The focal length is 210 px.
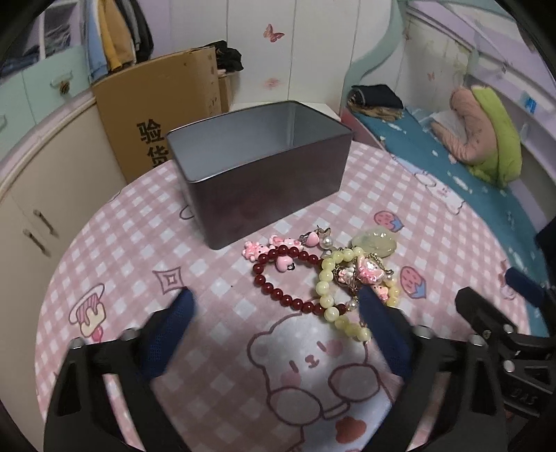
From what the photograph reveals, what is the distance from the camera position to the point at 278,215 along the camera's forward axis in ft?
0.595

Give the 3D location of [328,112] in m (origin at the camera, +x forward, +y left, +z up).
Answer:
(1.154, -0.333, 0.733)

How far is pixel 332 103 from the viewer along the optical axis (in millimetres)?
1291

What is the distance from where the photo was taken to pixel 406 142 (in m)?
0.920

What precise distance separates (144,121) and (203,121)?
0.680 meters

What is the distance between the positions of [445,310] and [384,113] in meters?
1.322

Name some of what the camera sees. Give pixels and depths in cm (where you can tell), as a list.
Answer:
- cardboard box (163, 111): 60.3 cm
- pale green stone (377, 242): 16.5 cm
- dark red bead bracelet (278, 290)
- pale yellow bead bracelet (327, 289)

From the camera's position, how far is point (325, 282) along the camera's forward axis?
13.6 centimetres

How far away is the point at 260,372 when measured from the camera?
4.40 inches

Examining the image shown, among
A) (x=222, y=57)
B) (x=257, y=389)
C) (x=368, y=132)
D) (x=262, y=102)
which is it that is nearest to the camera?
(x=257, y=389)

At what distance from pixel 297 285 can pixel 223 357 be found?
0.236 ft

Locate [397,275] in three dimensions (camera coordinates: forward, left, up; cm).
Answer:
(15.4, -10.1, -3.6)

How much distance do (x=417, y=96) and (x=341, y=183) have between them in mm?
1745

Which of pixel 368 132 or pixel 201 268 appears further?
pixel 368 132

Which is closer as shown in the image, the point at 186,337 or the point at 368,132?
the point at 186,337

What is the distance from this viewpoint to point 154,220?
186mm

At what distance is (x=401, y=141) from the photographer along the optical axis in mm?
920

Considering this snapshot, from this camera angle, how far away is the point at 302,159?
0.151m
